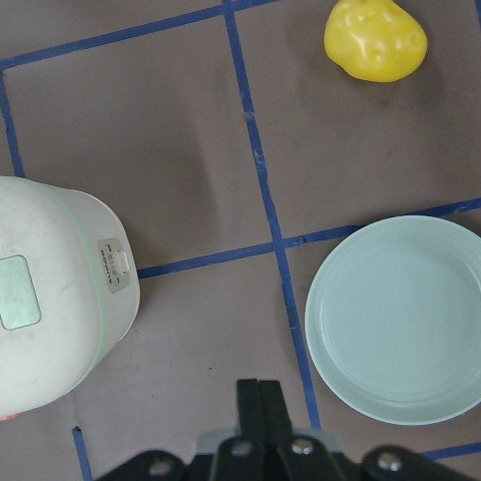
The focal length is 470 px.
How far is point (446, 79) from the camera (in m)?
0.453
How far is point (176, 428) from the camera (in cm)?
48.8
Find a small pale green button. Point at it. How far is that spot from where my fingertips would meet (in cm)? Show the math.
Where the fingertips would meet: at (257, 408), depth ≈ 16.0 cm
Small pale green button: at (13, 288), depth ≈ 29.6 cm
Ahead = object depth − fingertip depth = 29.6 − 16.0 = 13.6 cm
Right of the fingertips ≈ -14.5 cm
Down from the fingertips ≈ -2.7 cm
Distance = √(ahead² + right² + down²) = √(13.6² + (-14.5)² + (-2.7)²) = 20.1 cm
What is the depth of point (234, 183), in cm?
47.2
